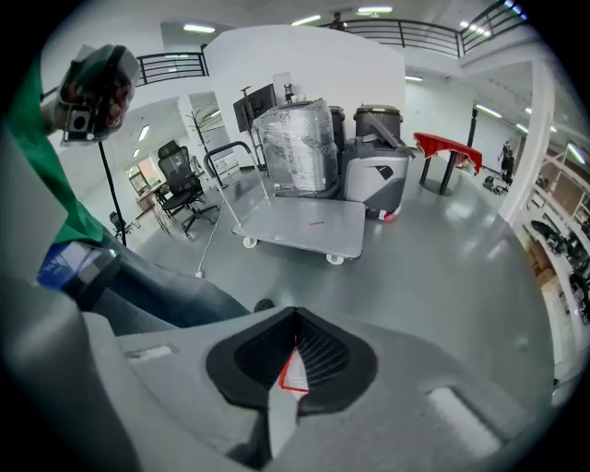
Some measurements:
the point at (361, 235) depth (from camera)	35.7in
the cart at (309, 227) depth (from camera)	41.8in
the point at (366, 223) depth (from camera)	49.2in
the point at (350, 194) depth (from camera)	47.8in
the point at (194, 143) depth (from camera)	94.7in
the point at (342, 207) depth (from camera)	46.3in
